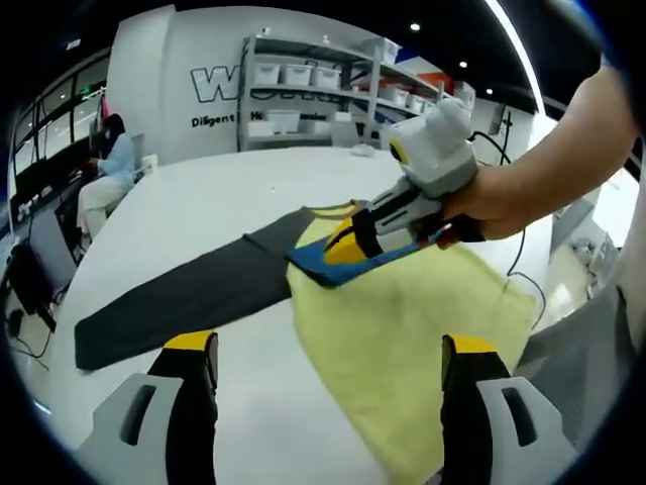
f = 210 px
depth at point [387, 316] = 22.8 cm
point [194, 349] depth value = 7.7 cm
point [311, 351] observed depth = 18.6 cm
point [291, 176] depth from viewpoint = 62.0 cm
straight-line distance point [311, 351] to point [291, 176] = 53.6 cm
distance from camera to point [422, 330] = 21.1 cm
range point [422, 330] to point [194, 349] = 22.3 cm
farther target (point [322, 57], point [288, 374]) = point [322, 57]
